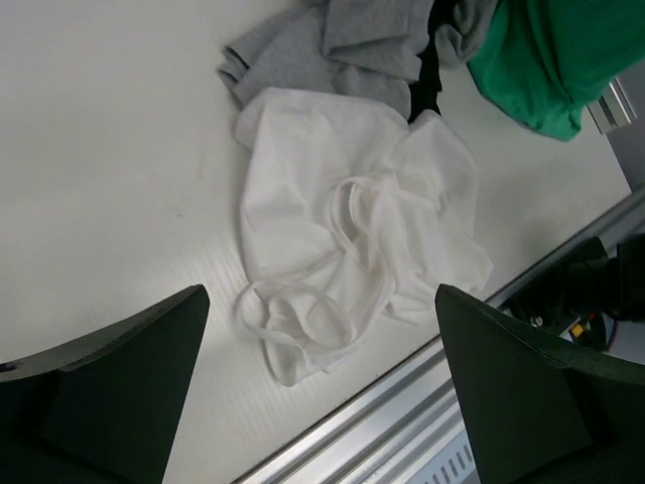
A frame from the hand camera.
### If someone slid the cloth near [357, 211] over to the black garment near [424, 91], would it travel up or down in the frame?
up

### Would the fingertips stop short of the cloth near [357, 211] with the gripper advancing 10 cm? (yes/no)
yes

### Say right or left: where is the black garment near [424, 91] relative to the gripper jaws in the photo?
right

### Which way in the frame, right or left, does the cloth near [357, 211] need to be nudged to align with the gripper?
left

